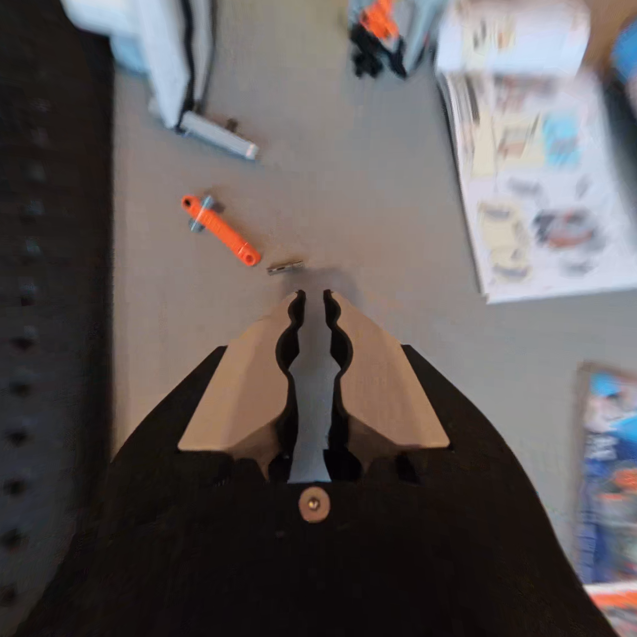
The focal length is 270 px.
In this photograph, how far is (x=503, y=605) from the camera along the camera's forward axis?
39 millimetres

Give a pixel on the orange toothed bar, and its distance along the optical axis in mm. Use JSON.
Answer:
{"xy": [220, 230], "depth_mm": 160}

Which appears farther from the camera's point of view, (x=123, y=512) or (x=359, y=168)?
(x=359, y=168)

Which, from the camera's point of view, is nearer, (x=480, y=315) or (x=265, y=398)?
(x=265, y=398)

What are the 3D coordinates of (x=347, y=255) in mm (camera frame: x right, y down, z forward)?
(19, -41, 175)

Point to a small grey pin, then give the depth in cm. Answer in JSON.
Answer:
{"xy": [285, 267], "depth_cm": 16.7}

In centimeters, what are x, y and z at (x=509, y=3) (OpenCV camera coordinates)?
(14.8, -24.5, 20.8)

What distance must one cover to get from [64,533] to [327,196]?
0.225 meters

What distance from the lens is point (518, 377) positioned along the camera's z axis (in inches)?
6.62

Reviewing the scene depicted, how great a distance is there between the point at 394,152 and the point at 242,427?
206 mm

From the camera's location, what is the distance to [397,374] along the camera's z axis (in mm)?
84

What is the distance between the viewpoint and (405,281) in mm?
175

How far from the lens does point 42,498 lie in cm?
12.0

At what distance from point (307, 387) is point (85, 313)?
12.6 cm

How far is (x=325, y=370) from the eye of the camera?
0.161 m

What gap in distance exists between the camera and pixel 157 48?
5.68 inches

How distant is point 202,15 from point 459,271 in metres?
0.236

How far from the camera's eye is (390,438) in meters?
0.066
